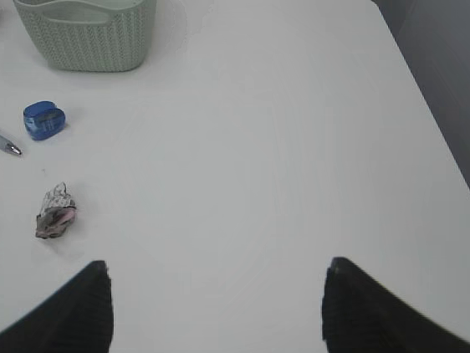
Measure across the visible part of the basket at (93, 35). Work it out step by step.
Actual span ≈ 13.7 cm
Edges: (29, 35), (150, 35)
Span in pixels = 150 − 29 = 121 px
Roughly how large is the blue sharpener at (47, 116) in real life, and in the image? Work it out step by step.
Actual span ≈ 4.0 cm
Edges: (25, 128), (61, 110)
Span in pixels = √((61 − 25)² + (128 − 110)²) = 40 px
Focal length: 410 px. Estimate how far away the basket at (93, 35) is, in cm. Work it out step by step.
Distance from the camera = focal length × actual span ÷ span in pixels = 410 × 13.7 ÷ 121 = 46.4 cm
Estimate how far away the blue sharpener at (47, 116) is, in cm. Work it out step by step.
Distance from the camera = focal length × actual span ÷ span in pixels = 410 × 4.0 ÷ 40 = 41.0 cm
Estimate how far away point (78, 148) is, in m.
0.439
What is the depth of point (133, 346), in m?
0.320
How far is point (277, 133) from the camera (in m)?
0.472
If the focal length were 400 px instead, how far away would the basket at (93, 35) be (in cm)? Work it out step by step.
Distance from the camera = focal length × actual span ÷ span in pixels = 400 × 13.7 ÷ 121 = 45.3 cm
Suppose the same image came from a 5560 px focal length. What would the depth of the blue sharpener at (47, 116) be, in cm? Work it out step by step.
Distance from the camera = focal length × actual span ÷ span in pixels = 5560 × 4.0 ÷ 40 = 556.0 cm
